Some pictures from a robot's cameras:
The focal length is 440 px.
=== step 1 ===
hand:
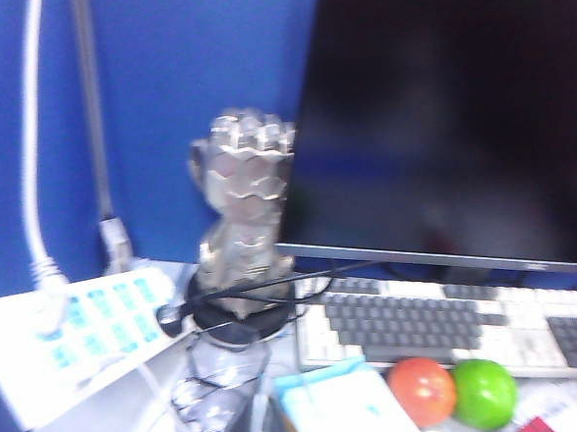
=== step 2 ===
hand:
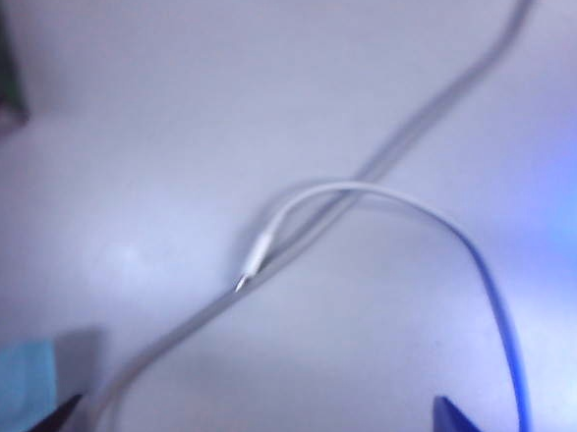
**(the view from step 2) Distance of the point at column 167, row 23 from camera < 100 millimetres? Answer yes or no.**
No

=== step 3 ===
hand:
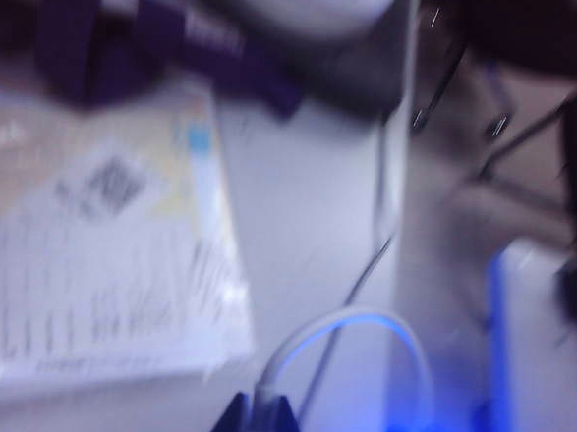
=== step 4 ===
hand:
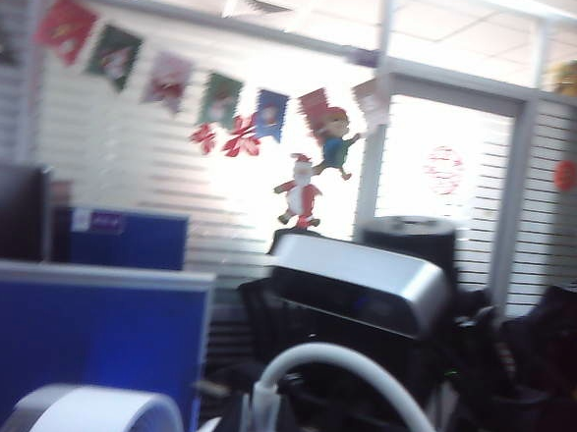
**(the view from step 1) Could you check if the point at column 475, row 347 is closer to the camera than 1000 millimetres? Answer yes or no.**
Yes

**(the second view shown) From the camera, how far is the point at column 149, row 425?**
Approximately 182 millimetres

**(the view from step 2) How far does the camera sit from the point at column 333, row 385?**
Approximately 185 millimetres

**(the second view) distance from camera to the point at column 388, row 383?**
Approximately 186 millimetres

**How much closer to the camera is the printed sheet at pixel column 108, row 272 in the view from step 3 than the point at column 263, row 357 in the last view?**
1281 millimetres

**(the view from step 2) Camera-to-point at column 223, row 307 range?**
Approximately 186 millimetres

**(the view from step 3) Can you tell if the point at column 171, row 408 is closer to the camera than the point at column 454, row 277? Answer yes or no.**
Yes

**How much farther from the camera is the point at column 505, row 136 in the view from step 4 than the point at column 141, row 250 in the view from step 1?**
1063 millimetres

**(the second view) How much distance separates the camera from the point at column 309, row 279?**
Approximately 189 millimetres

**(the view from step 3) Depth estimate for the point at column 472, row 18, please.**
Approximately 1142 millimetres

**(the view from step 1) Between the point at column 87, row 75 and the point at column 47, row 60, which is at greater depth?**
The point at column 87, row 75

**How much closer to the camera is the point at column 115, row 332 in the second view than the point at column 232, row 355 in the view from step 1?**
389 millimetres

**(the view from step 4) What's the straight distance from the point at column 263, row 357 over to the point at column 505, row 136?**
Approximately 1261 millimetres

